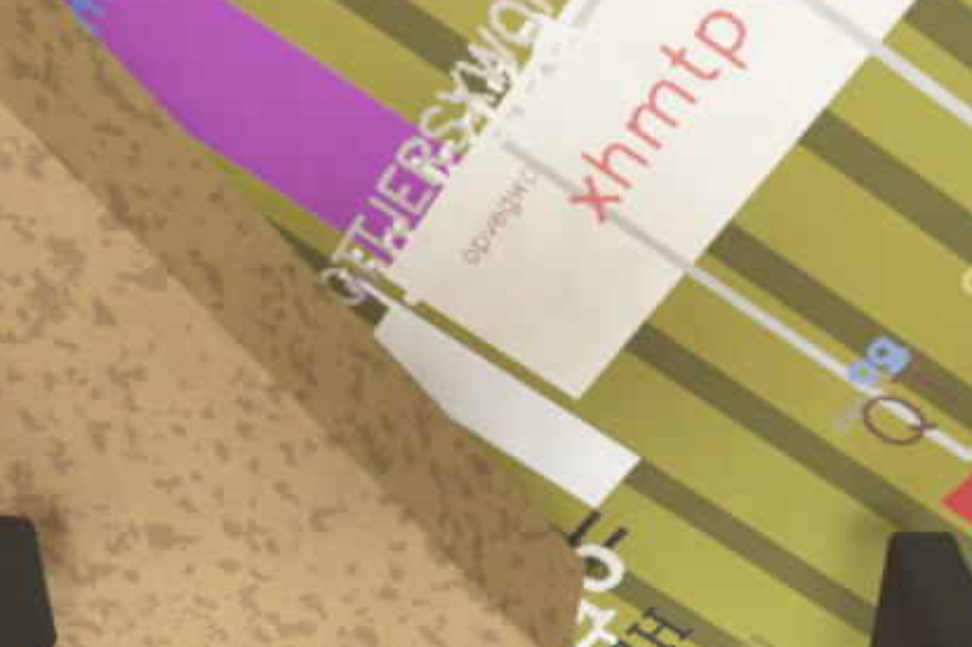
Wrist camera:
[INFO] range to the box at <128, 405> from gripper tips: 1.9 inches
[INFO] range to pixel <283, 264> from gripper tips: 1.9 inches
